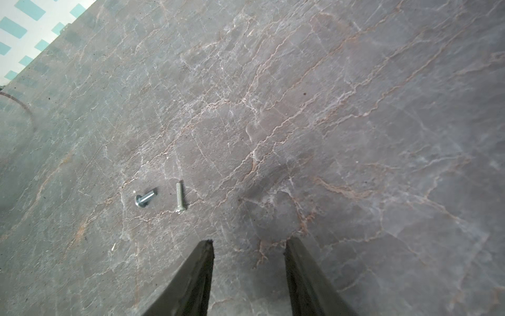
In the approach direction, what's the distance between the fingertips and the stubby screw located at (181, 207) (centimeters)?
about 4.6 cm
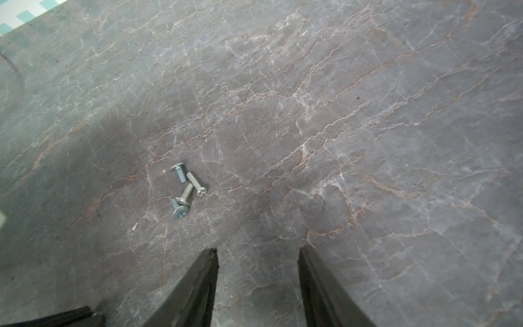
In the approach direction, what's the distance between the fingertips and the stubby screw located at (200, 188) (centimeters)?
about 5.4 cm
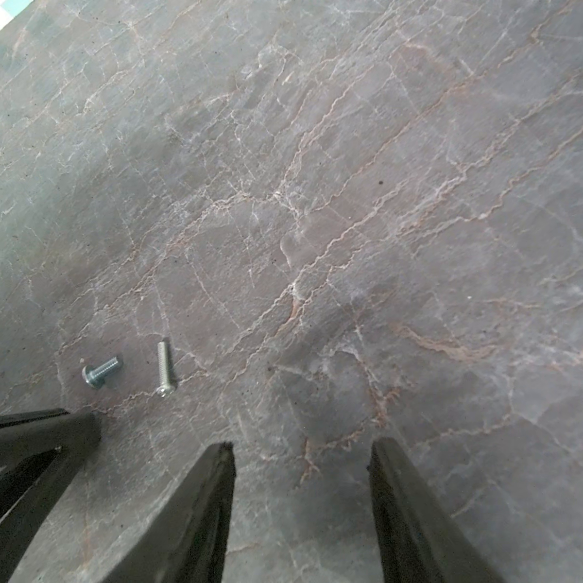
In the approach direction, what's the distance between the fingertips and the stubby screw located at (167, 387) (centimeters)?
about 4.8 cm
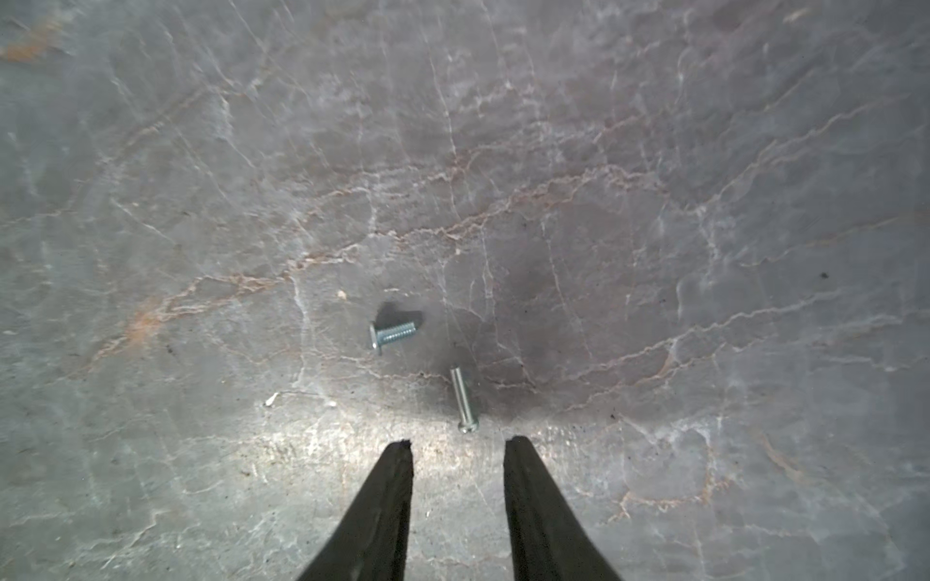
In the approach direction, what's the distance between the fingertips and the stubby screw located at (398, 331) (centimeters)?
about 3.3 cm
